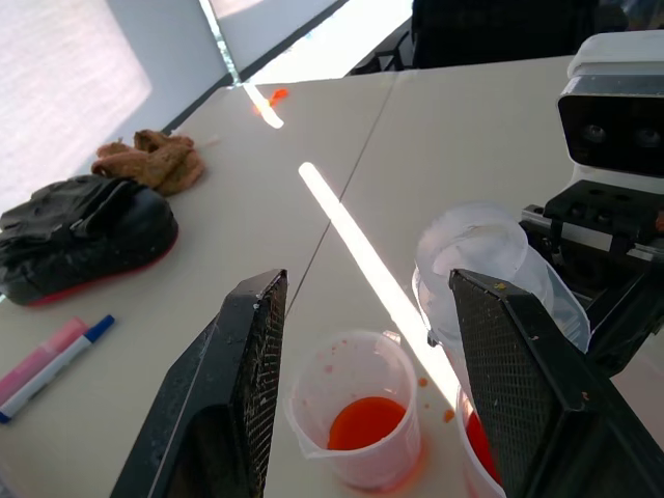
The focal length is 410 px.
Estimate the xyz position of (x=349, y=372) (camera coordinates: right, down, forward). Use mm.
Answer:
(12, 81, 276)

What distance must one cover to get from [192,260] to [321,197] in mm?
173

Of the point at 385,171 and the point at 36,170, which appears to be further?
the point at 36,170

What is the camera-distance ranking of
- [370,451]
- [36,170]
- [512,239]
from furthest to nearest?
[36,170] > [370,451] > [512,239]

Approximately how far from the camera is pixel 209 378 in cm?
6.2

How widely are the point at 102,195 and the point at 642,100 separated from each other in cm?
51.2

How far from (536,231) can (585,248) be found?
0.020m

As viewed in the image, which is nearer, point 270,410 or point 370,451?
point 270,410

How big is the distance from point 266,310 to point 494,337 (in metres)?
0.044

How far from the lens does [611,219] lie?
0.153 metres

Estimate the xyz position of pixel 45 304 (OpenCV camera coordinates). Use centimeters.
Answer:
(-34.6, 6.2, 49.0)

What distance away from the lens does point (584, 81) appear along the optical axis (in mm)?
143

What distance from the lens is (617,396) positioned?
0.059 metres

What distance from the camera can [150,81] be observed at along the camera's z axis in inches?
35.74

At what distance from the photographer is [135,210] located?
1.600 feet

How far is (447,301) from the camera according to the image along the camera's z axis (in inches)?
4.81

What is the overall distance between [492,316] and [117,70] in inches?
38.26

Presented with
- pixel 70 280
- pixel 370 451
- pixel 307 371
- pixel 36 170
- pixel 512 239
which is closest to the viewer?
pixel 512 239

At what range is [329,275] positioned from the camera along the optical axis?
416mm

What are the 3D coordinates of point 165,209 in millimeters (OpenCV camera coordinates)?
(-206, -54, 507)

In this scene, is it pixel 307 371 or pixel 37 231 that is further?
pixel 37 231

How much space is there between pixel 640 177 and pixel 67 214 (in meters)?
0.536

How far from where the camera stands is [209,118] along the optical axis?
2.538ft
